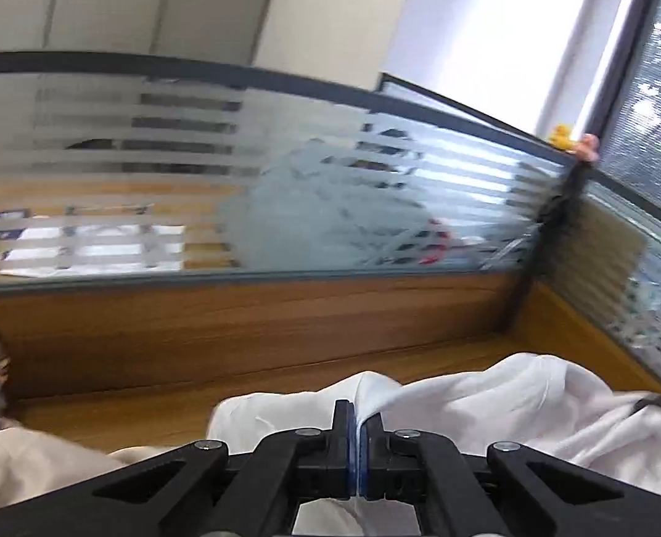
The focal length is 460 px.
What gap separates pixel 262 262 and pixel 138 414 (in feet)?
0.70

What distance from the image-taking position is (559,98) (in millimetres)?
1453

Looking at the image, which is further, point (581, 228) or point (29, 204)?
point (581, 228)

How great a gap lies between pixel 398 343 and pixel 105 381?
409 millimetres

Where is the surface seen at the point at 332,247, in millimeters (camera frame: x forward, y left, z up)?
(529, -2, 24)

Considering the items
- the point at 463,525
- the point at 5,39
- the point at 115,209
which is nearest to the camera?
the point at 463,525

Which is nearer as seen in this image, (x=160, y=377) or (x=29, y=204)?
(x=29, y=204)

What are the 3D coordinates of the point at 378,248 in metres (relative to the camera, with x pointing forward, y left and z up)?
(0.568, -0.059, 0.025)

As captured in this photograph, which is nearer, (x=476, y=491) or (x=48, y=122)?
(x=476, y=491)

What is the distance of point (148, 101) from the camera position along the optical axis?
1.116 feet

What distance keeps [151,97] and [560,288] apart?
66.7 cm

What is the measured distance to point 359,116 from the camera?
0.44m

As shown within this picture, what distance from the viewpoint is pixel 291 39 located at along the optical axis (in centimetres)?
155.5

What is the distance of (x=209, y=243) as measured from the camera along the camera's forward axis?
0.45 m

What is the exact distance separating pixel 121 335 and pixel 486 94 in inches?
50.88

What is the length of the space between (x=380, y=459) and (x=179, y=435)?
1.325 ft

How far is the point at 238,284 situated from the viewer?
18.77 inches

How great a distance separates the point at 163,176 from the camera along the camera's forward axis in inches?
15.19

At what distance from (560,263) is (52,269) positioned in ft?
2.38

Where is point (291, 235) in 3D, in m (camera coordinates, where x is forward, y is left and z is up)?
(0.493, 0.042, 0.036)

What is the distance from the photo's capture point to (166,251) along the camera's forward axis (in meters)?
0.43

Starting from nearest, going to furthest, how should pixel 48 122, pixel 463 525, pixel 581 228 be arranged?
pixel 463 525 → pixel 48 122 → pixel 581 228

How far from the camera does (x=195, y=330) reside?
479mm
